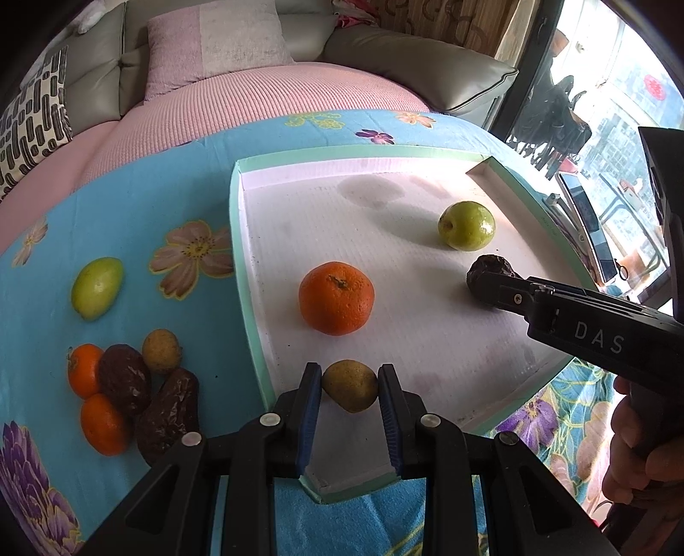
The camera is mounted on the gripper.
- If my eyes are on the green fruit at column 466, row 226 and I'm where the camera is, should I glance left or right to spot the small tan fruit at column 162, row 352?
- left
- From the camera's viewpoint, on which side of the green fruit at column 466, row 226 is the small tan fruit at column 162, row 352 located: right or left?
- left
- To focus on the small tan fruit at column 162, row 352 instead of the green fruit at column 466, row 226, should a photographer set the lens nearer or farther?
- nearer
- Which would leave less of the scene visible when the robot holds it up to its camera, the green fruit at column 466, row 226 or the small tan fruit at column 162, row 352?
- the green fruit
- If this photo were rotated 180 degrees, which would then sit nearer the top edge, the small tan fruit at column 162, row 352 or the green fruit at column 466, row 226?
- the small tan fruit
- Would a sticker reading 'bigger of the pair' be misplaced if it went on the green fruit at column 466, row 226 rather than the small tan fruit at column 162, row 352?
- no
